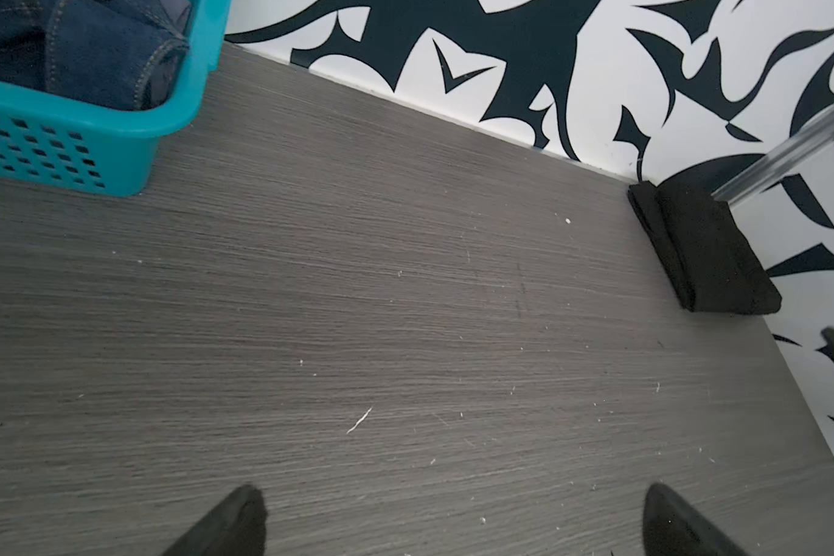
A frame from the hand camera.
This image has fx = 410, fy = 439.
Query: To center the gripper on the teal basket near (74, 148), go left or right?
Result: Left.
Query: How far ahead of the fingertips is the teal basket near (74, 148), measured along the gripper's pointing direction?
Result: 17.3cm.
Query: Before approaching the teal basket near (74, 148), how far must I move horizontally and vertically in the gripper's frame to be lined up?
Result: 20.3cm left, then 4.7cm up.
